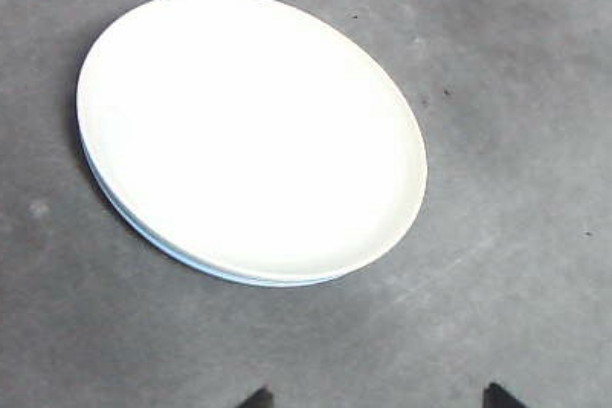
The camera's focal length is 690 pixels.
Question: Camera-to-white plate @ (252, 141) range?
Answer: 16.7 inches.

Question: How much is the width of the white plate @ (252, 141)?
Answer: 8.3 inches.

